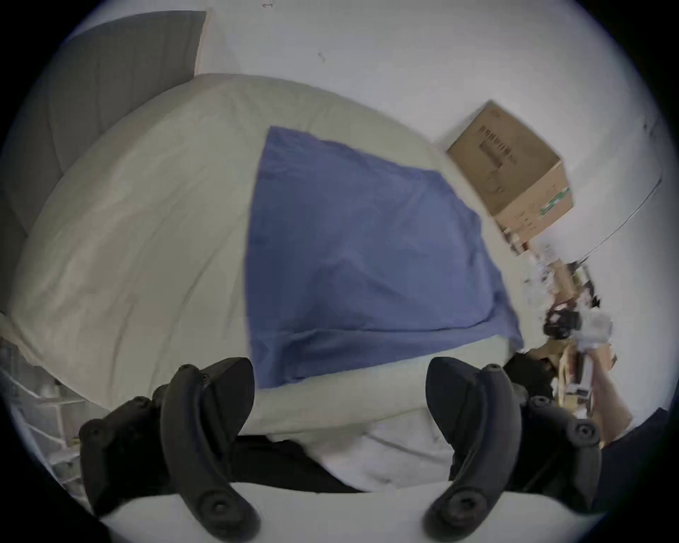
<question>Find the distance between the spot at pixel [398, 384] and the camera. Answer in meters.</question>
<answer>I'd say 0.243 m.</answer>
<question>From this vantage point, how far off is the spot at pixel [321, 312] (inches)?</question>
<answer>It's roughly 9.5 in from the lens.</answer>
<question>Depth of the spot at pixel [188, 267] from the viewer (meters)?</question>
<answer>It's about 0.194 m away.</answer>
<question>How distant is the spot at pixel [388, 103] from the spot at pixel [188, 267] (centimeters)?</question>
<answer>About 116.9 cm apart.</answer>
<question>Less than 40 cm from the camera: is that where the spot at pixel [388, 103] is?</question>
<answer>No.</answer>
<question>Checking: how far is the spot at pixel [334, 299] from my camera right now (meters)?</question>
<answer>Around 0.257 m.</answer>
